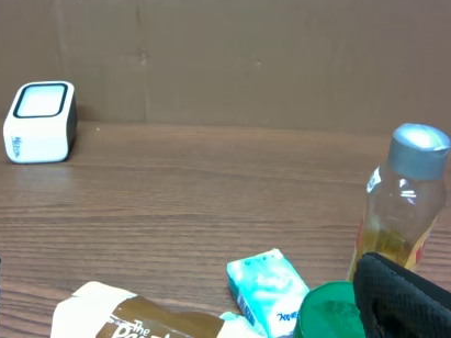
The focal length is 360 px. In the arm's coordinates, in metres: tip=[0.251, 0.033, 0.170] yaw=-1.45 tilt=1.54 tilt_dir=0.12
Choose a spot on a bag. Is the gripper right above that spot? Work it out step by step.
Bag: pixel (145, 317)
Spot straight below the gripper: below the image
Gap right in the image: about -0.029 m
Gap up in the image: about 0.087 m
Image right, in the arm's axes = (cos(yaw), sin(yaw)) = (cos(-1.45), sin(-1.45)) = (0.121, -0.993)
Image up, in the arm's axes = (-sin(yaw), cos(yaw)) = (0.993, 0.121)
Move = gap right * image right + gap up * image up = -0.029 * (0.121, -0.993) + 0.087 * (0.993, 0.121) = (0.083, 0.039) m
Goal = tip + move = (0.251, 0.033) + (0.083, 0.039) = (0.334, 0.072) m
Distance to move = sqrt(0.083^2 + 0.039^2) = 0.092 m
Lined up (within 0.02 m)? 0.092 >= 0.02, so no
